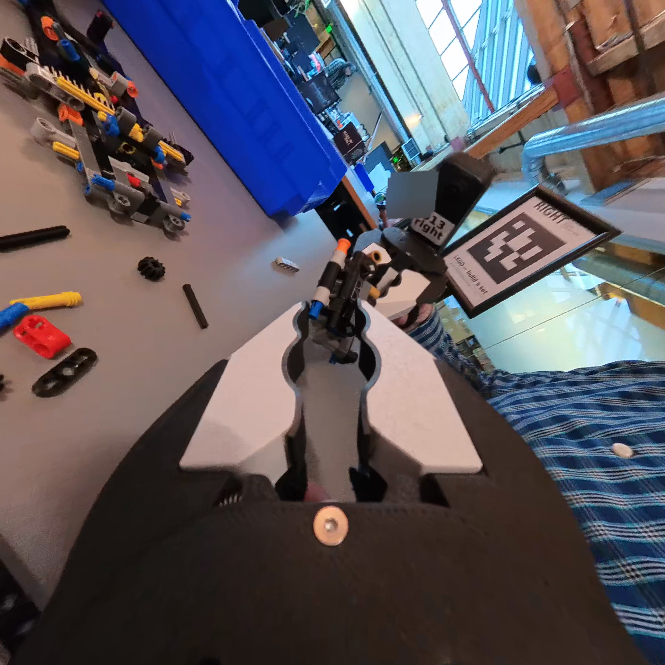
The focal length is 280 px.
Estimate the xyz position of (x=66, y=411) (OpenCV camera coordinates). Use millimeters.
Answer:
(-99, 29, 104)

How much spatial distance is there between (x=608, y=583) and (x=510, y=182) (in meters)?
6.19

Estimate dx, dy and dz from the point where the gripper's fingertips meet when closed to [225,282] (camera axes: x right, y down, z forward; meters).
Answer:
(-0.085, -0.024, 0.069)

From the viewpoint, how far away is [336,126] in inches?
190.13

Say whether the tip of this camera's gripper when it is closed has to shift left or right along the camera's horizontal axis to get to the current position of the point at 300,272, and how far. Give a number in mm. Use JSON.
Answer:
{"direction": "left", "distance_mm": 41}

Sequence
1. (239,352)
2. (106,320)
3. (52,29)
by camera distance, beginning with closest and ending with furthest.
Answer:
(239,352), (106,320), (52,29)

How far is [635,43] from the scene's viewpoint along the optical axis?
2.23 metres

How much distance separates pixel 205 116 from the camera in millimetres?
314

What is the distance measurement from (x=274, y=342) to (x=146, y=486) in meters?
0.06

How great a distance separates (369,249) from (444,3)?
6748mm

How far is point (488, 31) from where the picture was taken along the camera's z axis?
13.386 ft

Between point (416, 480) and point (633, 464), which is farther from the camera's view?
point (633, 464)

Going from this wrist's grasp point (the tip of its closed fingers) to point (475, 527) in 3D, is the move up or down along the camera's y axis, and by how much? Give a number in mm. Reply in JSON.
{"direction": "down", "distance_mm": 50}

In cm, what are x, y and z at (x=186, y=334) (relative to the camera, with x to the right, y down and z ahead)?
(-8.7, 0.1, 16.5)

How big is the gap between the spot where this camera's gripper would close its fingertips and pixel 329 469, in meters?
0.13

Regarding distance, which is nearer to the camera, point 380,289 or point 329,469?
point 329,469

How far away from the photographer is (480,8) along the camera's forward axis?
4.07 m

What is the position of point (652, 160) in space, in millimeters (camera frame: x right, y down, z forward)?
(3537, -1900, 3089)

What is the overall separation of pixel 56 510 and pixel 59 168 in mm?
169

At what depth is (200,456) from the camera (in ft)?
0.21

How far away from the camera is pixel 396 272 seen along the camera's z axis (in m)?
0.28

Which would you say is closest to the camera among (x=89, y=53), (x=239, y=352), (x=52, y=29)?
(x=239, y=352)

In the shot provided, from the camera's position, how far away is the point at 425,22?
4.92m

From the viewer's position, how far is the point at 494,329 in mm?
3890

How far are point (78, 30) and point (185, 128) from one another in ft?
0.29

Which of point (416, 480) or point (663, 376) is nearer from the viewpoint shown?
point (416, 480)

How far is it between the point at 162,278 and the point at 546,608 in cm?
20.2
